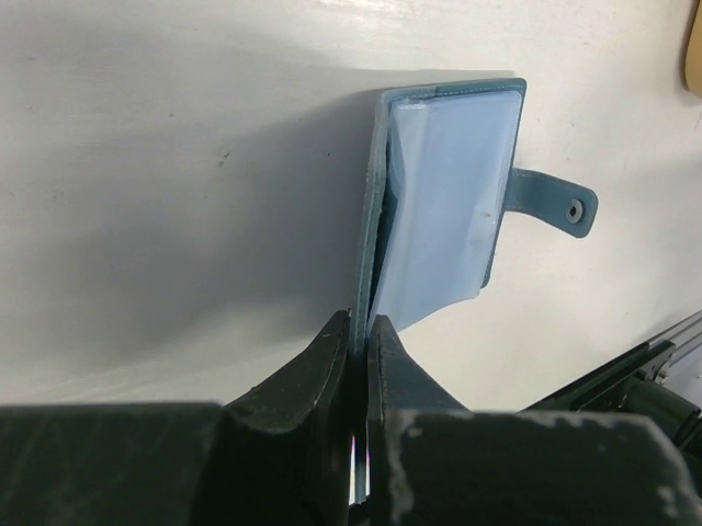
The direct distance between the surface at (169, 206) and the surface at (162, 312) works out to 3.5 centimeters.
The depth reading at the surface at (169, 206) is 14.2 centimeters.
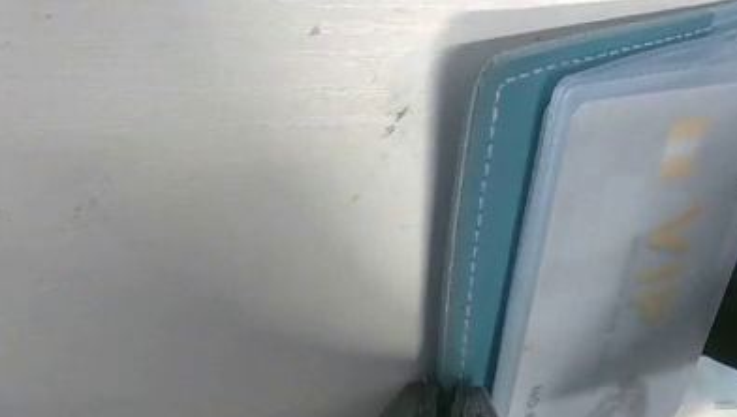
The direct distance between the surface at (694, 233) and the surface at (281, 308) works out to 8.3 centimeters.
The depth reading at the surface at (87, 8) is 9.3 centimeters.
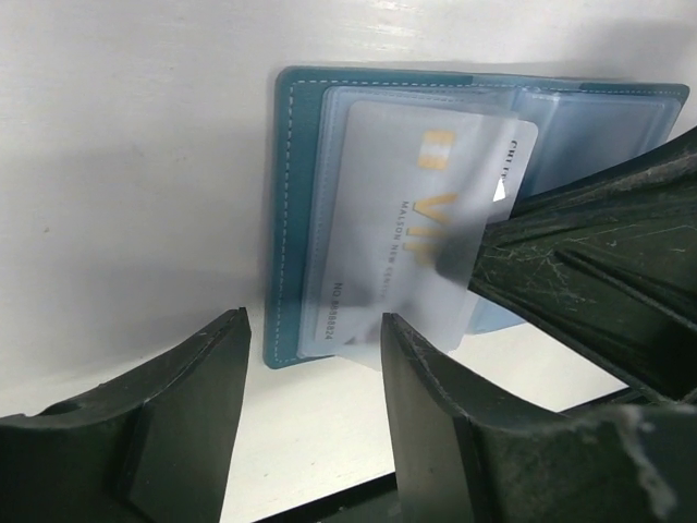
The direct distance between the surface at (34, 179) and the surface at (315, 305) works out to 9.1 centimeters.
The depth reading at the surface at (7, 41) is 8.9 centimeters.
